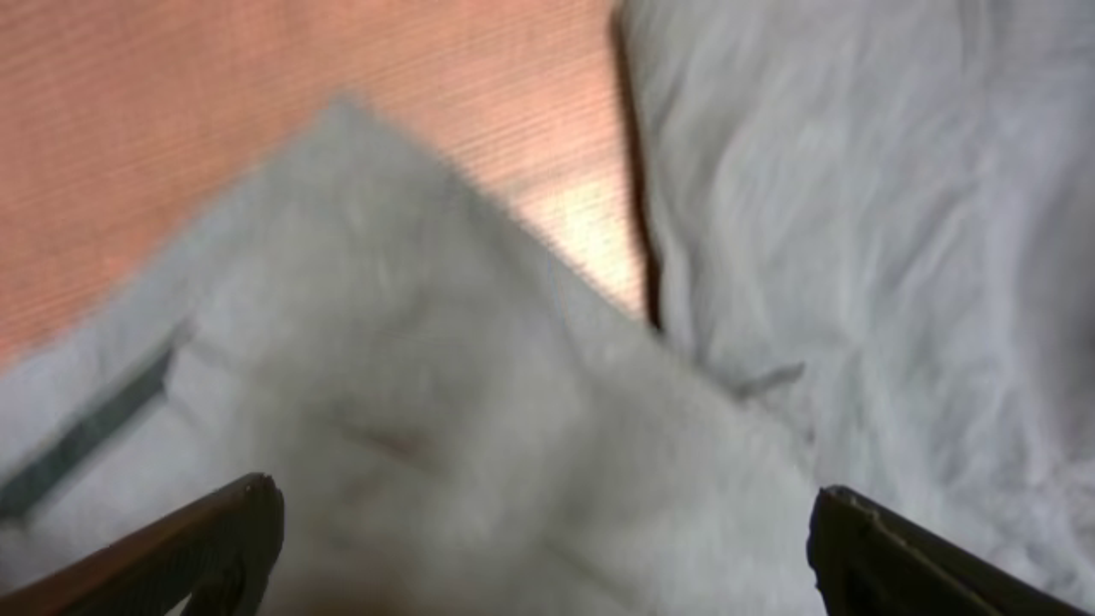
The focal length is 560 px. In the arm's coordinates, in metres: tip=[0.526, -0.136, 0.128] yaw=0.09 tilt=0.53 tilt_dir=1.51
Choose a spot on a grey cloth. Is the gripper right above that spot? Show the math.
Grey cloth: at (868, 127)
Spot straight below the gripper: (518, 415)
Offset right in the picture ≈ 0.154 m
Offset up in the picture ≈ 0.127 m
Picture right, in the arm's axes = (cos(yaw), sin(yaw)) = (cos(0.09), sin(0.09)) = (0.996, 0.090)
Picture up, in the arm's axes = (-sin(yaw), cos(yaw)) = (-0.090, 0.996)
Move = offset right * picture right + offset up * picture up = 0.154 * (0.996, 0.090) + 0.127 * (-0.090, 0.996) = (0.142, 0.140) m
Target = tip + move = (0.526, -0.136) + (0.142, 0.140) = (0.668, 0.004) m
Length of the move = sqrt(0.142^2 + 0.140^2) = 0.199 m
Lined up (within 0.02 m)? 0.199 >= 0.02, so no
